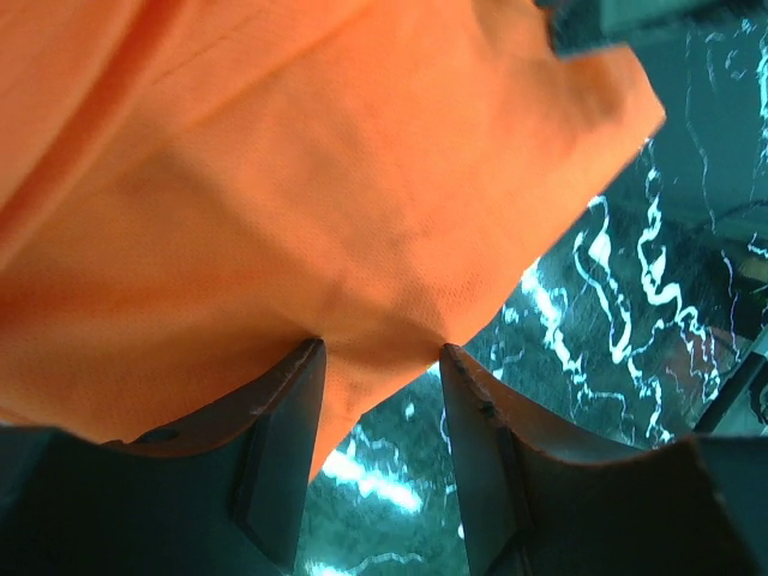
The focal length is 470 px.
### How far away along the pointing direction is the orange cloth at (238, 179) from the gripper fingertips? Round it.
About 1cm.

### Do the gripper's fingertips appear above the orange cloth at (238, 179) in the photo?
No.

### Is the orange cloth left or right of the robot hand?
From what I can see, left.

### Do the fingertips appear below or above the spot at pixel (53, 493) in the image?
The fingertips appear above the spot at pixel (53, 493) in the image.

